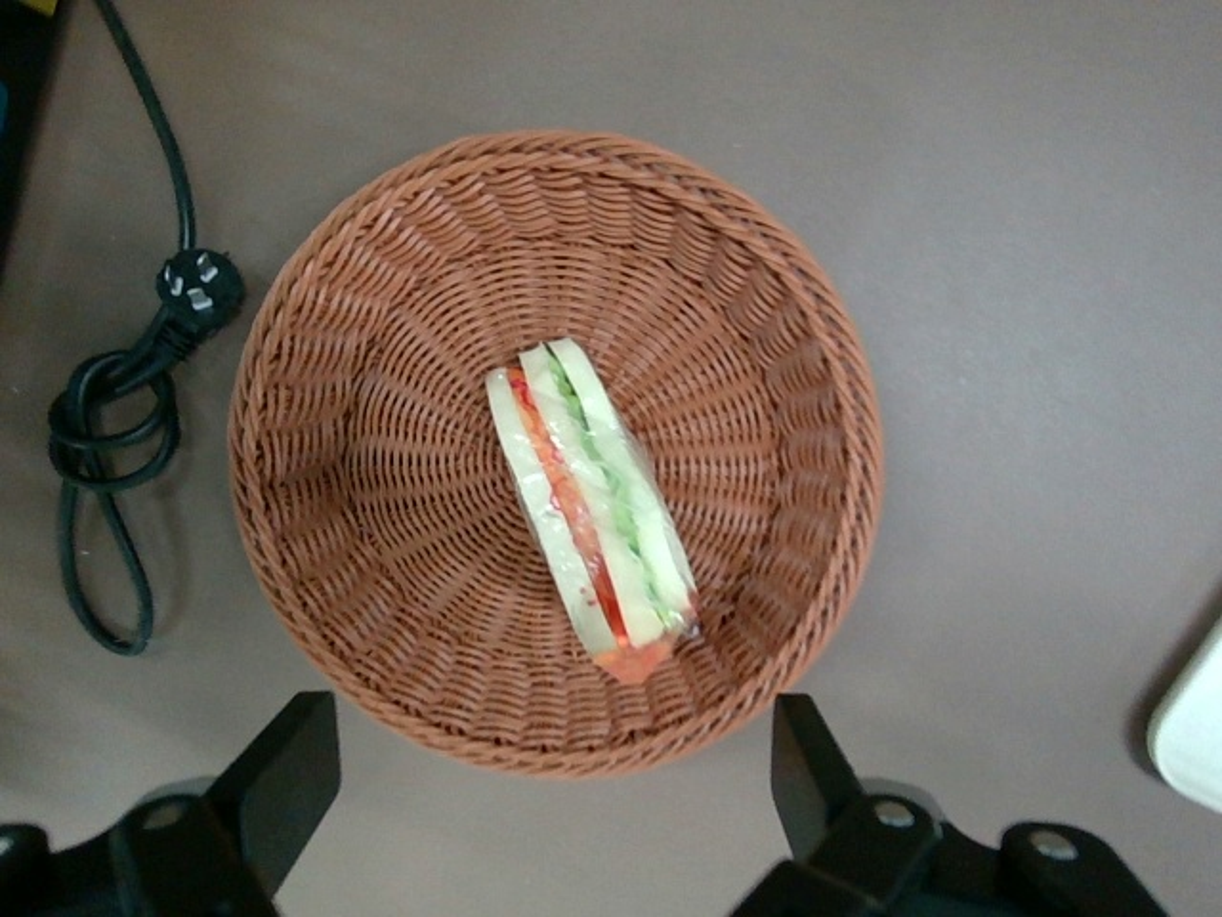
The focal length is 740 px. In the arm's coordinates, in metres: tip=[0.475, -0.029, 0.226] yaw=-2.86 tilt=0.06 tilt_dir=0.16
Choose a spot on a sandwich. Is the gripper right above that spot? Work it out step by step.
Sandwich: pixel (589, 507)
Going straight down, the gripper lands at: (599, 558)
Gap right in the picture ≈ -0.006 m
Gap up in the picture ≈ 0.016 m
Picture right, in the arm's axes = (cos(yaw), sin(yaw)) = (cos(-2.86), sin(-2.86)) = (-0.961, -0.278)
Picture up, in the arm's axes = (-sin(yaw), cos(yaw)) = (0.278, -0.961)
Move = gap right × picture right + gap up × picture up = -0.006 × (-0.961, -0.278) + 0.016 × (0.278, -0.961) = (0.010, -0.014) m
New position = tip + move = (0.475, -0.029) + (0.010, -0.014) = (0.485, -0.043) m
Length of the move = √(0.010² + (-0.014)²) = 0.017 m
Lined up (within 0.02 m)? 0.017 < 0.02, so yes
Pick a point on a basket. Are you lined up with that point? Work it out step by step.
Basket: pixel (344, 497)
Going straight down, the gripper lands at: (599, 558)
Gap right in the picture ≈ -0.138 m
Gap up in the picture ≈ 0.004 m
Picture right, in the arm's axes = (cos(yaw), sin(yaw)) = (cos(-2.86), sin(-2.86)) = (-0.961, -0.278)
Picture up, in the arm's axes = (-sin(yaw), cos(yaw)) = (0.278, -0.961)
Move = gap right × picture right + gap up × picture up = -0.138 × (-0.961, -0.278) + 0.004 × (0.278, -0.961) = (0.134, 0.035) m
New position = tip + move = (0.475, -0.029) + (0.134, 0.035) = (0.609, 0.006) m
Length of the move = √(0.134² + 0.035²) = 0.138 m
Lined up (within 0.02 m)? 0.138 ≥ 0.02, so no
